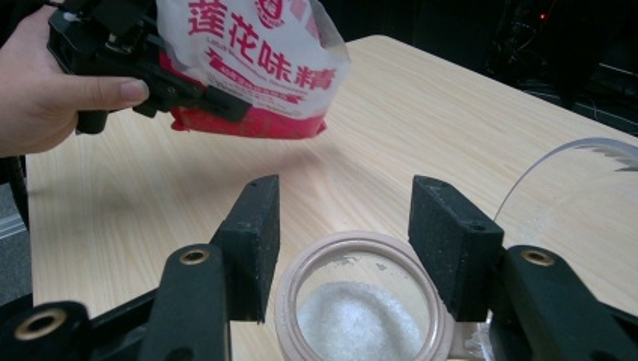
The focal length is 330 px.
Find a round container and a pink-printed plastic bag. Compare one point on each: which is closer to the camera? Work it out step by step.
Round container: pixel (360, 309), depth ≈ 16.8 cm
Pink-printed plastic bag: pixel (259, 48), depth ≈ 23.6 cm
Depths: 16.8 < 23.6
Closer: round container
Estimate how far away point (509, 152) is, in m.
0.369
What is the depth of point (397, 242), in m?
0.169
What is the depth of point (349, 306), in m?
0.169
